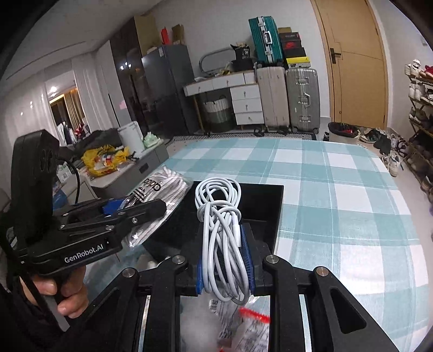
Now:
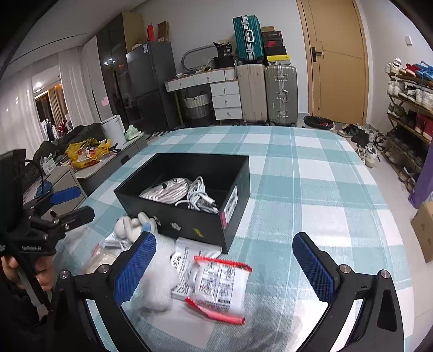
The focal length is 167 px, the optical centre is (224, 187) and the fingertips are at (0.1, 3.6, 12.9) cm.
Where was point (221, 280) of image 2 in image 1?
[260, 341]
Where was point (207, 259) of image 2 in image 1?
[252, 313]
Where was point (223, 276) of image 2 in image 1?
[264, 337]
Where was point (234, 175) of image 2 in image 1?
[275, 215]
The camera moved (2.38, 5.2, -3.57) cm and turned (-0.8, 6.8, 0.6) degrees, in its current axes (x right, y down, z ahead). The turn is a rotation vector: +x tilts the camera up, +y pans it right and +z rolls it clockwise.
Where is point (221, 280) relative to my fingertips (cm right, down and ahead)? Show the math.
Match in image 1: (260, 341)
Lens distortion: too large to triangulate
Depth by eye ≈ 14.1 cm
Right of the camera ≈ -0.3 cm
Down from the camera ≈ 8.8 cm
From the fingertips = (right, down, depth) - fingertips = (-0.3, 8.8, 14.1) - (0.1, 3.6, 12.9) = (-0.4, 5.2, 1.2) cm
Between the fingers? no
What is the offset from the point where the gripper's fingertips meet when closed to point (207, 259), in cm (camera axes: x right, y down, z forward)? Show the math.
Match in image 1: (252, 313)
Lens distortion: too large to triangulate
Depth by eye ≈ 16.4 cm
Right of the camera ≈ -1.9 cm
Down from the camera ≈ 7.6 cm
From the fingertips = (right, down, depth) - fingertips = (-1.9, 7.6, 16.4) - (0.1, 3.6, 12.9) = (-2.0, 4.0, 3.5) cm
Between the fingers? no
